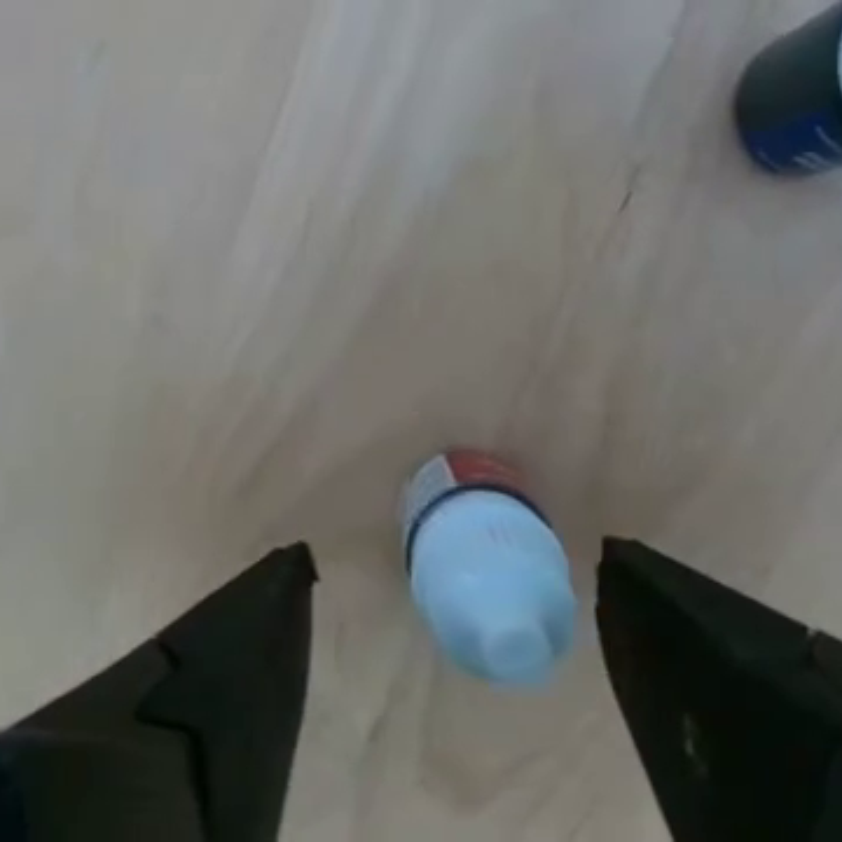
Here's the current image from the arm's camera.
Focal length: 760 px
The lateral offset of the red-banded bottle located at (x=487, y=564) from the gripper fingertips is 0.2 cm right.
